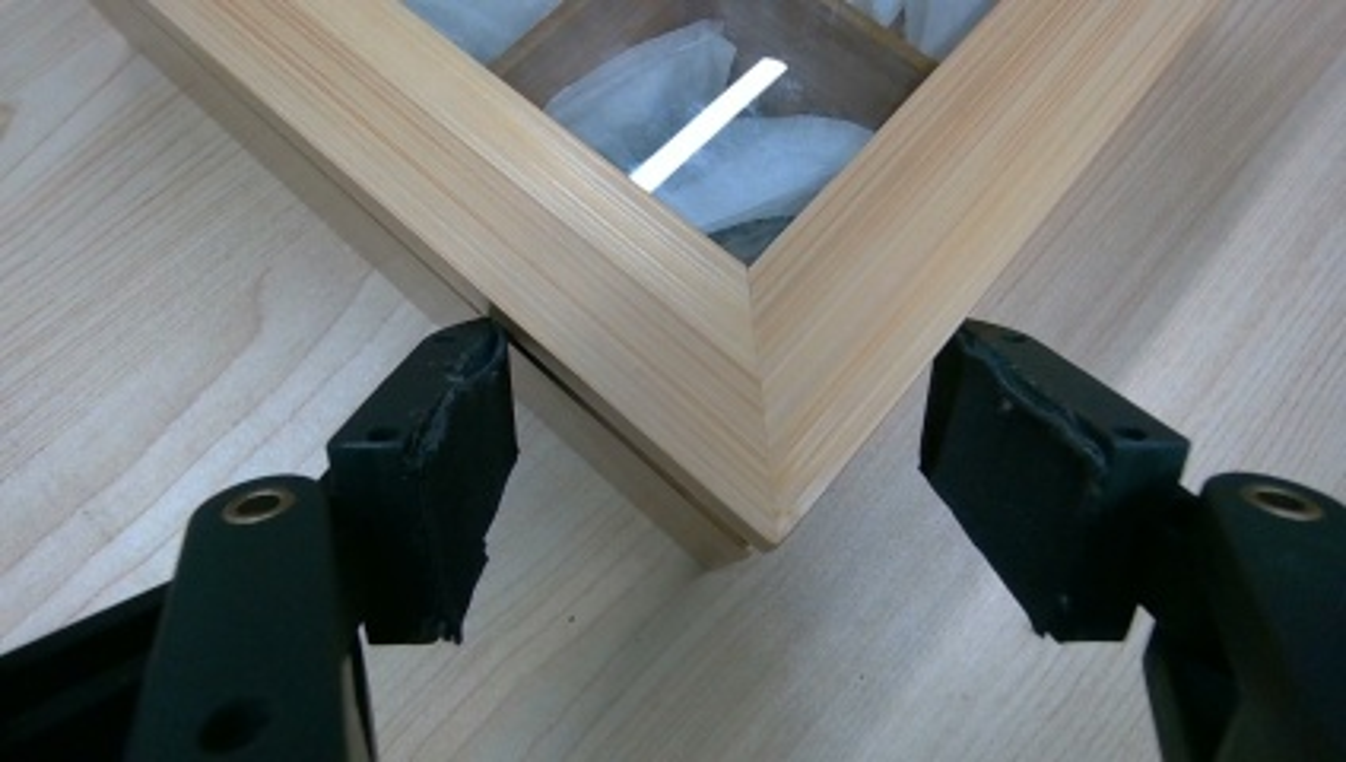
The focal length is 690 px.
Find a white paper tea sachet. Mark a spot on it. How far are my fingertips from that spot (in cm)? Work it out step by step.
Where the fingertips would meet: at (734, 393), depth ≈ 11.2 cm
White paper tea sachet: at (633, 103), depth ≈ 13.2 cm
Forward = object depth - fingertip depth = 13.2 - 11.2 = 2.0 cm
Right of the fingertips ≈ -1.8 cm
Down from the fingertips ≈ -5.5 cm
Distance = sqrt(forward^2 + right^2 + down^2) = sqrt(2.0^2 + (-1.8)^2 + (-5.5)^2) = 6.1 cm
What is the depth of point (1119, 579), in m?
0.075
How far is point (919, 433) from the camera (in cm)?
17.1
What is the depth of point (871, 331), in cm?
9.7
